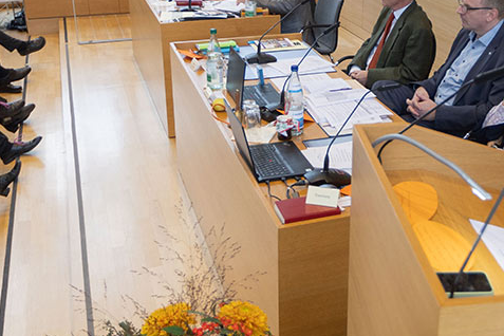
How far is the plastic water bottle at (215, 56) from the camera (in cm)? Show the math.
Opposite edges: (214, 28), (215, 92)
Actual span ≈ 33.3 cm
Apparent span = √((215 - 214)² + (92 - 28)²) = 64 px
Focal length ≈ 640 px
Depth = focal length × actual span / apparent span = 640 × 33.3 / 64 = 333.0 cm
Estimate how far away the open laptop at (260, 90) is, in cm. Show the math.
Opposite edges: (228, 52), (282, 108)
Actual span ≈ 36.0 cm
Apparent span = √((282 - 228)² + (108 - 52)²) = 78 px
Depth = focal length × actual span / apparent span = 640 × 36.0 / 78 = 295.4 cm
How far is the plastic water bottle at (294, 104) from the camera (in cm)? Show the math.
Opposite edges: (291, 65), (297, 135)
Actual span ≈ 30.8 cm
Apparent span = √((297 - 291)² + (135 - 65)²) = 70 px
Depth = focal length × actual span / apparent span = 640 × 30.8 / 70 = 281.6 cm
